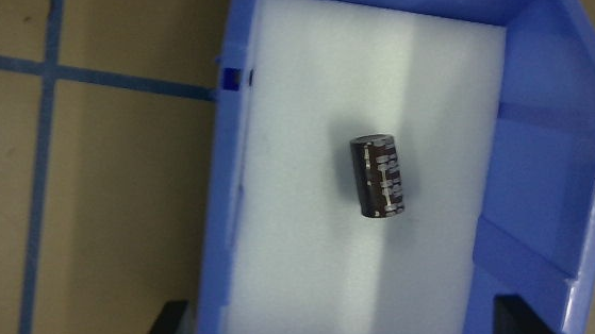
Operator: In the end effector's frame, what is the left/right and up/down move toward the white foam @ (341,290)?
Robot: You'd move 0.016 m to the right and 0.083 m down.
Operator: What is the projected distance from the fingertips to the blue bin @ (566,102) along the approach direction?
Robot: 0.137 m in the pointing direction.
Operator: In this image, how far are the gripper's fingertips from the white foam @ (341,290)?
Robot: approx 0.217 m
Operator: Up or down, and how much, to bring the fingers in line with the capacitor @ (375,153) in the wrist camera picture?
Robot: Just 0.024 m up.
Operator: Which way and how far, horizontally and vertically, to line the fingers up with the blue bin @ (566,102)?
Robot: 0.144 m to the right and 0.060 m up.
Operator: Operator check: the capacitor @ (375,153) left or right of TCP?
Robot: Right, that's it.
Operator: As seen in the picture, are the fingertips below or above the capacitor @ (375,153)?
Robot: The fingertips appear below the capacitor @ (375,153) in the picture.
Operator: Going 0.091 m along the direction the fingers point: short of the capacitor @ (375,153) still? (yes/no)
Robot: Yes
